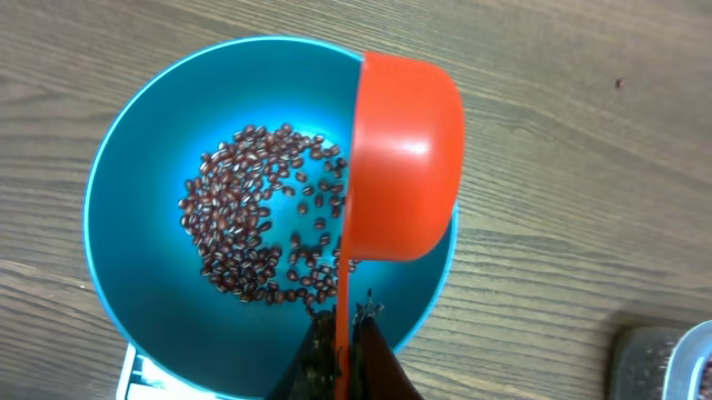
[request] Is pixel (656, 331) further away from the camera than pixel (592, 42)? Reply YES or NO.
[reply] NO.
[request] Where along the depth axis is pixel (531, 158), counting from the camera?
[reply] It's about 29.5 cm away.
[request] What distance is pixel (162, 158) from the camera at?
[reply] Close to 19.1 cm.
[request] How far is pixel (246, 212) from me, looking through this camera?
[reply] The camera is 21.8 cm from pixel (246, 212).
